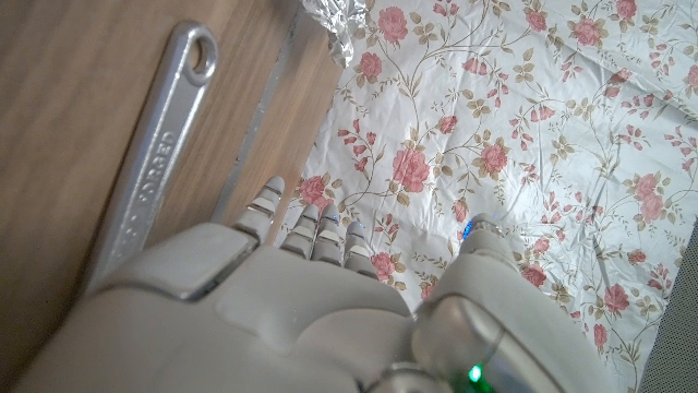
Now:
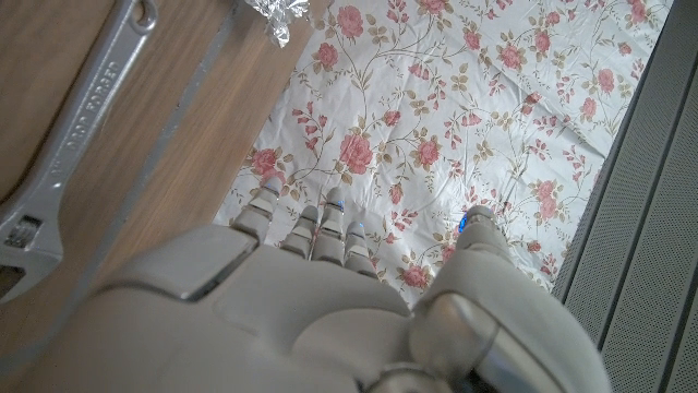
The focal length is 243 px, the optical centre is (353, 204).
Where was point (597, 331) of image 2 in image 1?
out of view
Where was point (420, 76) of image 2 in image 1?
[476, 72]
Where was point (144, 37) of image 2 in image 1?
[202, 89]
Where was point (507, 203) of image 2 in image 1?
[597, 207]
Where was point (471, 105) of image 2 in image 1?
[541, 96]
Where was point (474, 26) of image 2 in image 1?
[538, 4]
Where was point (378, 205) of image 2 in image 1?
[441, 226]
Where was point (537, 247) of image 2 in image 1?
[641, 257]
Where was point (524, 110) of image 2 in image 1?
[608, 93]
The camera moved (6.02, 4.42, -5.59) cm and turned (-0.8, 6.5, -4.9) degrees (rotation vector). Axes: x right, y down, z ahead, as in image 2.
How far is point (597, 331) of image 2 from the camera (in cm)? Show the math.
In image 1: out of view, so can't triangulate
Depth by eye ~ 105.9 cm
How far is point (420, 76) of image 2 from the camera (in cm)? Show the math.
In image 1: (476, 72)
Lens distortion: small, but non-square pixels can throw off triangulation
Depth by eye ~ 59.9 cm
